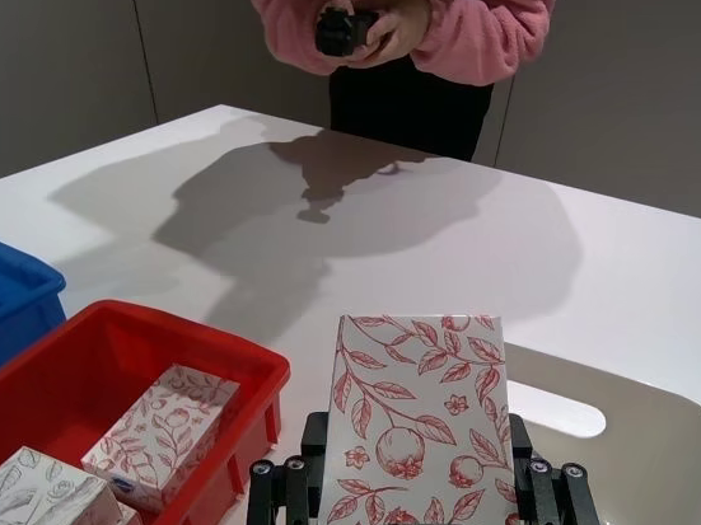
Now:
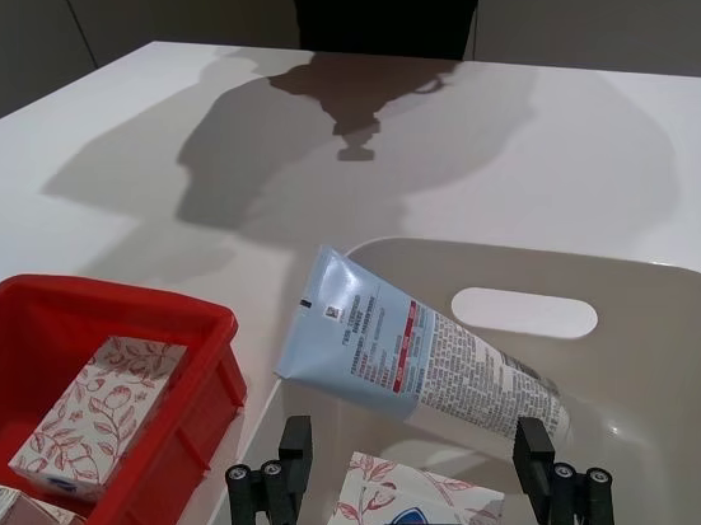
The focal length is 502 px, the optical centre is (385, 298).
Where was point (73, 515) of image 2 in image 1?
[134, 512]
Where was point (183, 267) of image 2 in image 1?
[230, 312]
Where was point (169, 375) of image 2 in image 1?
[223, 406]
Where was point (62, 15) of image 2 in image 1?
[140, 65]
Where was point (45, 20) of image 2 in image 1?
[124, 67]
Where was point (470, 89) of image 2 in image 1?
[496, 195]
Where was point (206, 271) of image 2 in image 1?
[250, 319]
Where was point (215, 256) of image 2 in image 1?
[259, 306]
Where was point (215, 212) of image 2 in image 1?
[262, 268]
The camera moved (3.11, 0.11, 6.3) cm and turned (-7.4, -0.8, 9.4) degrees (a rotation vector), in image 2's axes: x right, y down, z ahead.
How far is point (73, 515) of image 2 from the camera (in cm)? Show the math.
In image 1: (134, 512)
Lens distortion: small
Without the rotation = (134, 512) rotated by (7.4, 0.8, -9.4) degrees = (186, 473)
Shift in x = 186 - 73 = 113 px
Pixels from centre = 186 - 385 = -199 px
Depth = (focal length * move right - pixels from centre * move ahead) / shift = (502 * 3.11 - (-199) * 6.3) / 113 = (1561.22 - (-1253.7)) / 113 = 2814.92 / 113 = 24.9 cm
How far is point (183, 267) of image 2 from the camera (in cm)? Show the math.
In image 1: (230, 312)
Lens distortion: small
Without the rotation = (230, 312) rotated by (7.4, 0.8, -9.4) degrees = (236, 272)
Shift in x = 236 - 183 = 53 px
Pixels from centre = 236 - 385 = -149 px
Depth = (focal length * move right - pixels from centre * move ahead) / shift = (502 * 3.11 - (-149) * 6.3) / 53 = (1561.22 - (-938.7)) / 53 = 2499.92 / 53 = 47.2 cm
